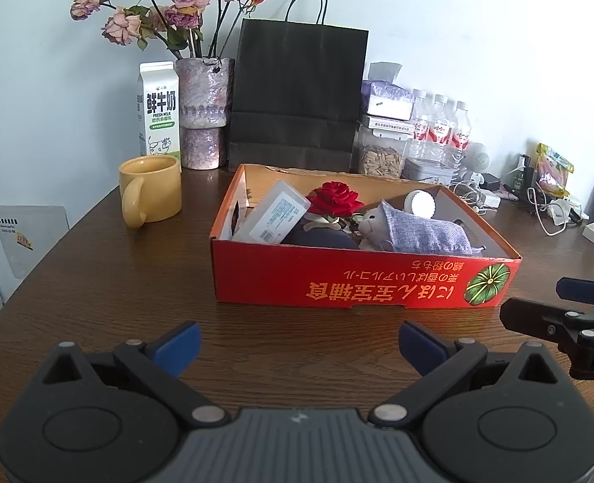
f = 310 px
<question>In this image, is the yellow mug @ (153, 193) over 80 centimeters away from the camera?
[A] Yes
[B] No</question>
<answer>[B]</answer>
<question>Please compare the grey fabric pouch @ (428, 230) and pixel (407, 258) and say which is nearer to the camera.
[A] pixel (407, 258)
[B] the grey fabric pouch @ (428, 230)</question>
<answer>[A]</answer>
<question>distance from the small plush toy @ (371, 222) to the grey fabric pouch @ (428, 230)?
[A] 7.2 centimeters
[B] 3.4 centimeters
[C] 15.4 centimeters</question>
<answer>[A]</answer>
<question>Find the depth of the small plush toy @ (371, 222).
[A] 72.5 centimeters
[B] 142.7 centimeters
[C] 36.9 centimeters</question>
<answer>[C]</answer>
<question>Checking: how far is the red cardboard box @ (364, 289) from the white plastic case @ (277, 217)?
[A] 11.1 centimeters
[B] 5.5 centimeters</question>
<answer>[A]</answer>
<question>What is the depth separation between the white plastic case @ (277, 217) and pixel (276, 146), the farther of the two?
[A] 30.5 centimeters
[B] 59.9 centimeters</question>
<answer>[A]</answer>
